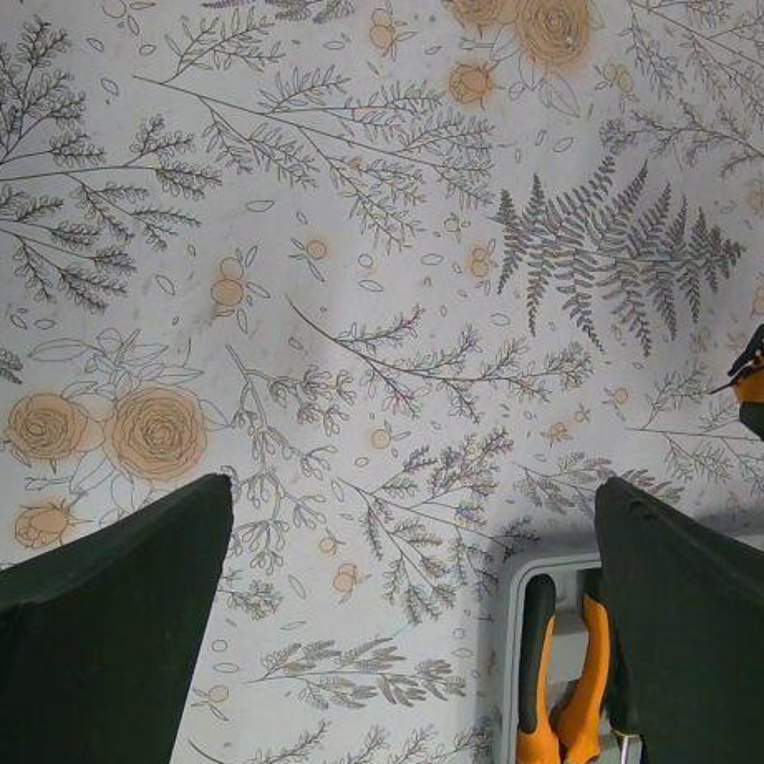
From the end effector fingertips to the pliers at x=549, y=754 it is 10 in.
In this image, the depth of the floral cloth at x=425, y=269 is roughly 12 in.
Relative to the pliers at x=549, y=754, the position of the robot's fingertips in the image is higher.
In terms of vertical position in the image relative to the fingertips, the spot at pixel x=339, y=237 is further up.
